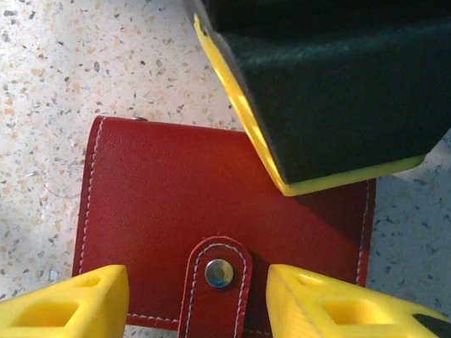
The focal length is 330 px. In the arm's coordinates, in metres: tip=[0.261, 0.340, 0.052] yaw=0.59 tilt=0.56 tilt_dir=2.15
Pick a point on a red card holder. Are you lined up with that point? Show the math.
Red card holder: at (178, 198)
Going straight down, the gripper lands at: (196, 268)
Offset right in the image ≈ -0.006 m
Offset up in the image ≈ 0.023 m
Image right, in the arm's axes = (cos(yaw), sin(yaw)) = (cos(0.59), sin(0.59)) = (0.831, 0.556)
Image up, in the arm's axes = (-sin(yaw), cos(yaw)) = (-0.556, 0.831)
Move = offset right × image right + offset up × image up = -0.006 × (0.831, 0.556) + 0.023 × (-0.556, 0.831) = (-0.018, 0.016) m
New position = tip + move = (0.261, 0.340) + (-0.018, 0.016) = (0.243, 0.356) m
Distance to move = √((-0.018)² + 0.016²) = 0.024 m
Lined up (within 0.02 m)? 0.024 ≥ 0.02, so no
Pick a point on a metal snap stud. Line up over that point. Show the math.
Metal snap stud: at (220, 271)
Going straight down, the gripper lands at: (196, 268)
Offset right in the image ≈ 0.007 m
Offset up in the image ≈ -0.001 m
Image right, in the arm's axes = (cos(yaw), sin(yaw)) = (cos(0.59), sin(0.59)) = (0.831, 0.556)
Image up, in the arm's axes = (-sin(yaw), cos(yaw)) = (-0.556, 0.831)
Move = offset right × image right + offset up × image up = 0.007 × (0.831, 0.556) + (-0.001) × (-0.556, 0.831) = (0.006, 0.003) m
New position = tip + move = (0.261, 0.340) + (0.006, 0.003) = (0.267, 0.343) m
Distance to move = √(0.006² + 0.003²) = 0.007 m
Lined up before moving (within 0.02 m)? 0.007 < 0.02, so yes
